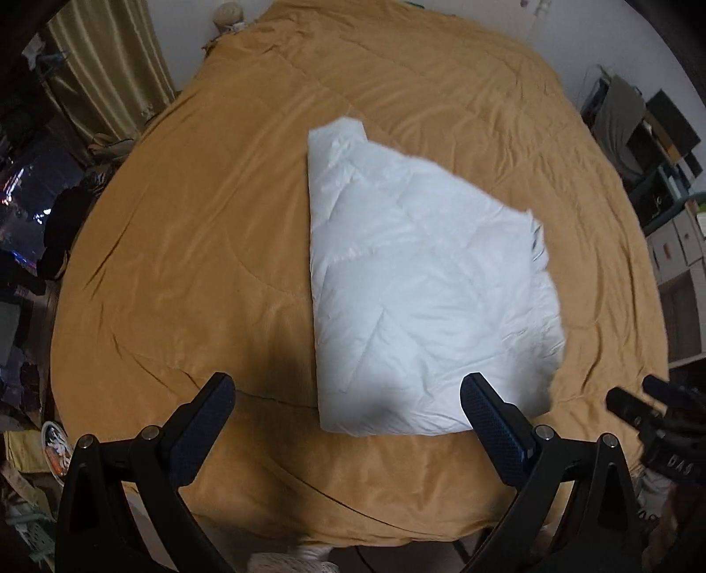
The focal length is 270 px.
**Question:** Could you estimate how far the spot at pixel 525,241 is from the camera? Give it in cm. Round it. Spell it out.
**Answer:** Twenty-six centimetres

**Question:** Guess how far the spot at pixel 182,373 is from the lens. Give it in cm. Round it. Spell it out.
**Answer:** Twenty-eight centimetres

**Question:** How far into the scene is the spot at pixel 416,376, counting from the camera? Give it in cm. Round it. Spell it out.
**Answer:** Twenty-two centimetres

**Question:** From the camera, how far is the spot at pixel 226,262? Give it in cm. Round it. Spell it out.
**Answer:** Thirty-four centimetres

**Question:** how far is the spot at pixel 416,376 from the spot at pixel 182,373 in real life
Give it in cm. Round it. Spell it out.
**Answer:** Twenty-seven centimetres

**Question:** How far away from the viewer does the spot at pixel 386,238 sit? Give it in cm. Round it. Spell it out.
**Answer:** Twenty-six centimetres

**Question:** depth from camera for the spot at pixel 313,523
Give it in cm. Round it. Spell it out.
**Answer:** Twenty-three centimetres

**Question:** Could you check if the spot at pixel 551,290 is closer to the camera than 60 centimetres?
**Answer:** Yes

